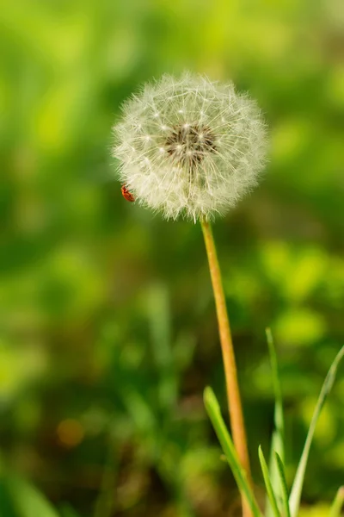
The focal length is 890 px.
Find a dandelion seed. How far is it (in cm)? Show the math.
Position in the image: (190, 146)
Endpoints: (114, 146), (264, 147)
Apparent size = sqrt((264 - 114)**2 + (147 - 146)**2) = 150 px
Real size ~ 4.4 cm
Depth = focal length * real size / apparent size = 890 * 4.4 / 150 = 26.1 cm
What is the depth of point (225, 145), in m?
0.260
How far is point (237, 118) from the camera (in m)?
0.266
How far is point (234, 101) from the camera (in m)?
0.268
